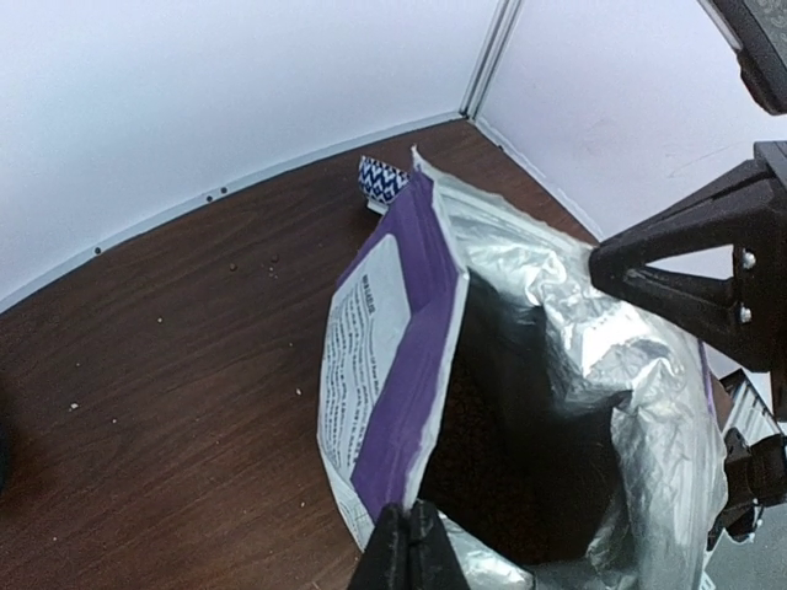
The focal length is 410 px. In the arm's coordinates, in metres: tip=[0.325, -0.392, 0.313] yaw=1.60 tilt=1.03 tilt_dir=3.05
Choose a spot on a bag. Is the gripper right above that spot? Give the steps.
Bag: pixel (588, 384)
Where the gripper would land: (342, 542)
Error right in the picture ≈ 0.083 m
Error up in the picture ≈ 0.056 m
Picture right, in the arm's axes = (cos(yaw), sin(yaw)) = (cos(1.60), sin(1.60)) = (-0.029, 1.000)
Picture up, in the arm's axes = (-sin(yaw), cos(yaw)) = (-1.000, -0.029)
Move = error right × picture right + error up × picture up = 0.083 × (-0.029, 1.000) + 0.056 × (-1.000, -0.029) = (-0.058, 0.081) m
Goal = tip + move = (0.325, -0.392) + (-0.058, 0.081) = (0.267, -0.311) m
Length of the move = √((-0.058)² + 0.081²) = 0.100 m
Lined up (within 0.02 m)? 0.100 ≥ 0.02, so no
